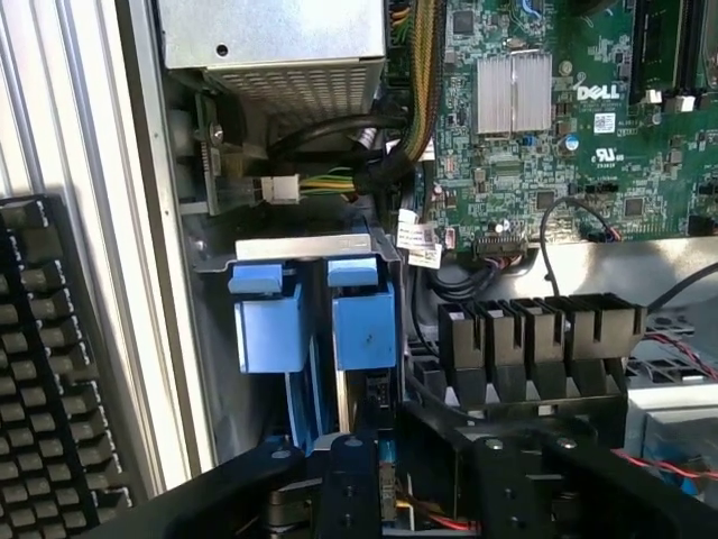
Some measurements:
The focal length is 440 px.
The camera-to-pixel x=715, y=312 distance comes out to 0.252 metres.
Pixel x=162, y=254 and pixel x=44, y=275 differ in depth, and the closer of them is pixel x=162, y=254.
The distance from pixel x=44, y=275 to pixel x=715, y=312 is 0.404 metres.
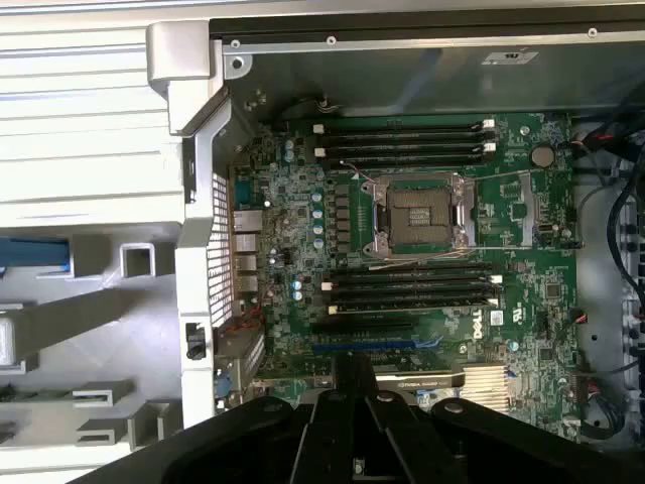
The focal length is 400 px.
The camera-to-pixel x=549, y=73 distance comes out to 0.268 metres.
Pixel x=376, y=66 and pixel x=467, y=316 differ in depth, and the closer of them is pixel x=376, y=66.
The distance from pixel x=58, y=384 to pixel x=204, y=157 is 0.294 metres.
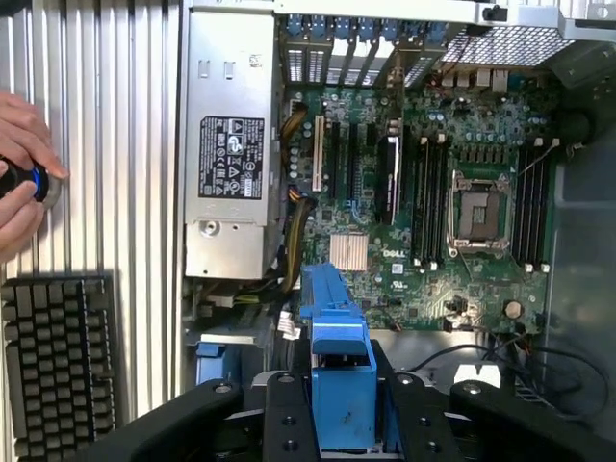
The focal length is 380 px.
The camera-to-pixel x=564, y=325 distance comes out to 0.431 metres.
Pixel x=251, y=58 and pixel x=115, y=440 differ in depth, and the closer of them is pixel x=115, y=440.
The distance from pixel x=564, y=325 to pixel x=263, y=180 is 0.384 metres.
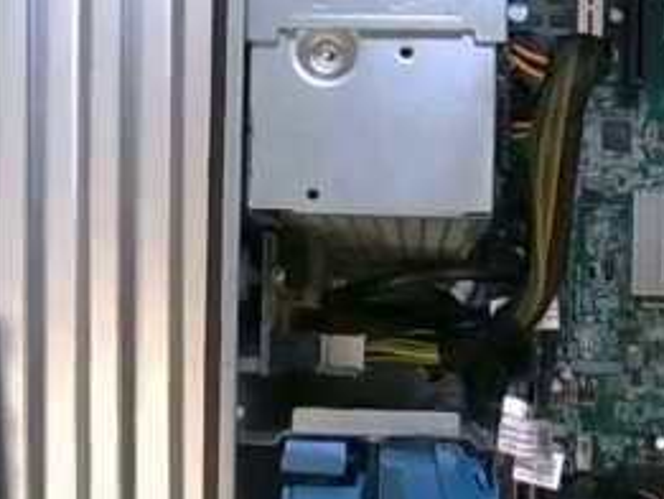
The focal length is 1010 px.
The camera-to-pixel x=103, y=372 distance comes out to 0.435 metres.
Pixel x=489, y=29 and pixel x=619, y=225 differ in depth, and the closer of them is pixel x=489, y=29.
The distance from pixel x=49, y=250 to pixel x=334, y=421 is 0.219 metres.
